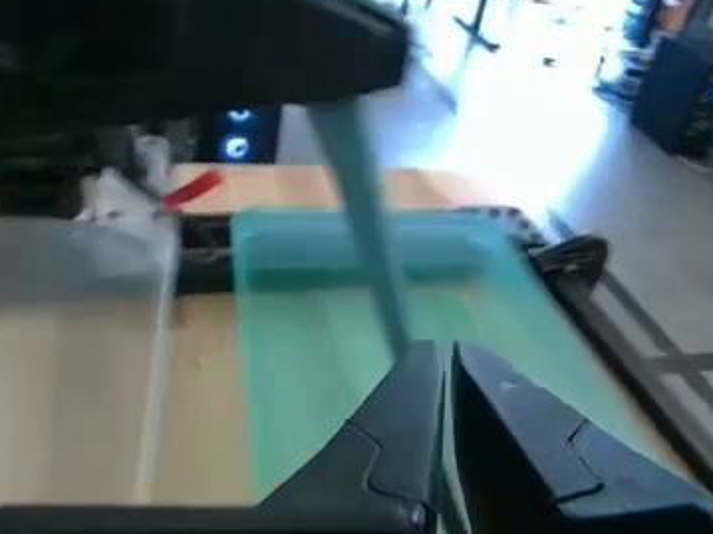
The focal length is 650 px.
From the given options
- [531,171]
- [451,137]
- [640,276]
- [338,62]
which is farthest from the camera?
[451,137]

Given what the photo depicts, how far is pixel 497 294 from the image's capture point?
1.492 feet

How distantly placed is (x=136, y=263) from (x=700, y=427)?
0.37m

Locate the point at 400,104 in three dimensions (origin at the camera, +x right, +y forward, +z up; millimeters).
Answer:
(229, 3319, 838)

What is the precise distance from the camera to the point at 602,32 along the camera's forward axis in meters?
4.37

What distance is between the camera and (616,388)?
1.417ft

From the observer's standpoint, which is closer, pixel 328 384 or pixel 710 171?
pixel 328 384

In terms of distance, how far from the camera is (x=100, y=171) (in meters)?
0.39

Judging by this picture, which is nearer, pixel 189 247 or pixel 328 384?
pixel 328 384

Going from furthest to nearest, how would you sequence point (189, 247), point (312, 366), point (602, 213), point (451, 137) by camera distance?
point (451, 137) > point (602, 213) > point (189, 247) > point (312, 366)

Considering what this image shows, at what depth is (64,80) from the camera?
12.4cm

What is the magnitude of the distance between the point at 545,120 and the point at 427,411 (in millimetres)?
3574

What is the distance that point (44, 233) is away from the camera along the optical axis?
397 millimetres

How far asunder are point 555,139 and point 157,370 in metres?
3.14

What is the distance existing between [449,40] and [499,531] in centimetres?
461.4

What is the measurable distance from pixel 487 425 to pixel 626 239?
257.3 centimetres

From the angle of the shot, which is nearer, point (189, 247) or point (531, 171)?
point (189, 247)

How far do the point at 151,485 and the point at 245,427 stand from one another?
2.28 inches

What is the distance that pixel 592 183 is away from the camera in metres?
2.82

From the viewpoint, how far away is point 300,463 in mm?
347

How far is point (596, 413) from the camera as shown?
0.35 m

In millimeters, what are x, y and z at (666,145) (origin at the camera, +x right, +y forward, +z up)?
(1612, 3255, 630)

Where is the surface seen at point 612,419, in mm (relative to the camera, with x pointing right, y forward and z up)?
(137, 338, -82)
